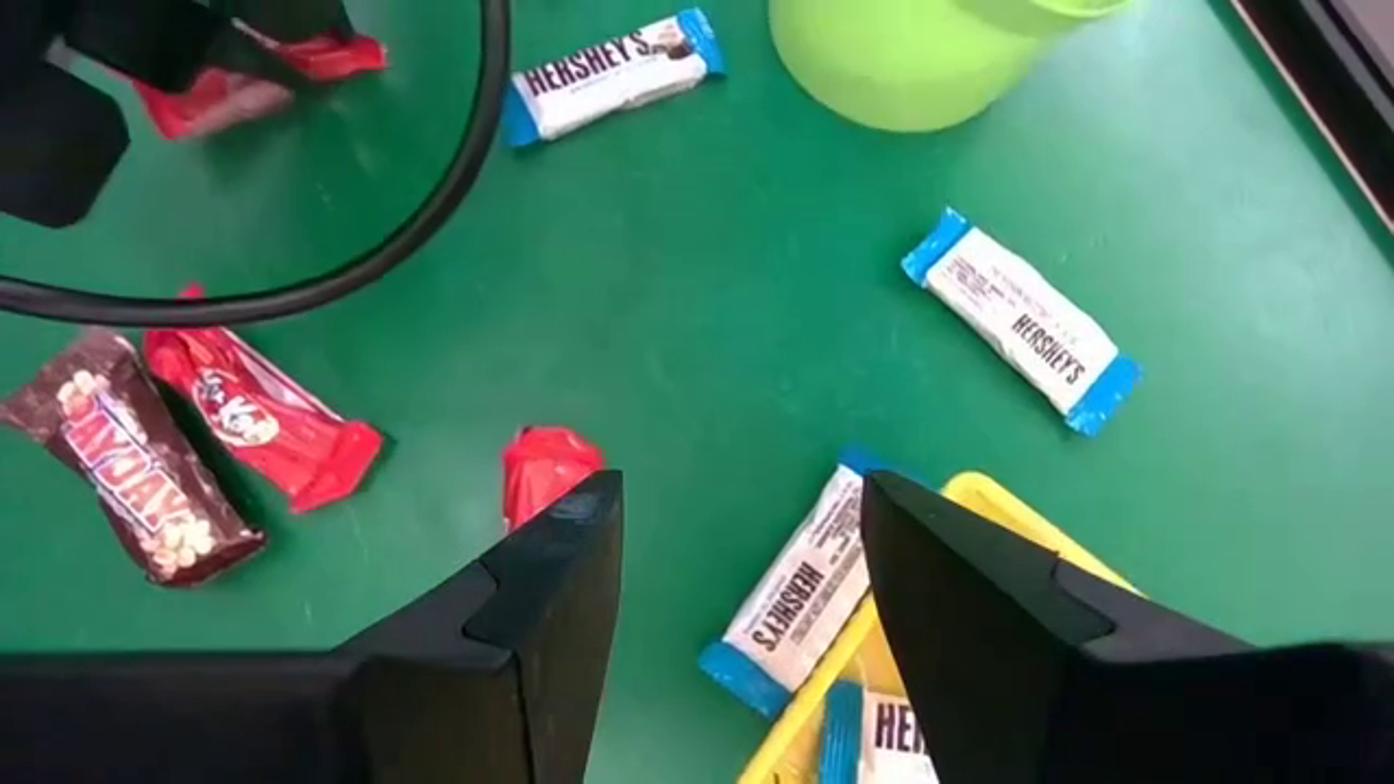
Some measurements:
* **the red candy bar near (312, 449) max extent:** 0.082 meters
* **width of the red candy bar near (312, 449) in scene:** 0.030 meters
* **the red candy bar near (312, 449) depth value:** 0.230 meters
